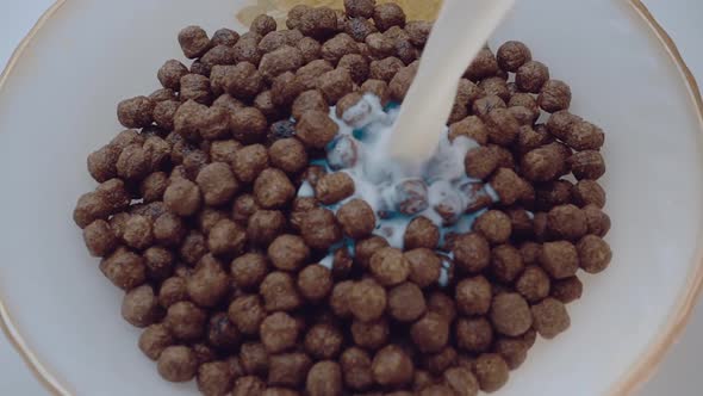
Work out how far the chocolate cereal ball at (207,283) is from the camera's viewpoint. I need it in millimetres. Estimated at 273 millimetres.
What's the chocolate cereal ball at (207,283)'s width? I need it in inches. I'd put it at 0.5 inches.
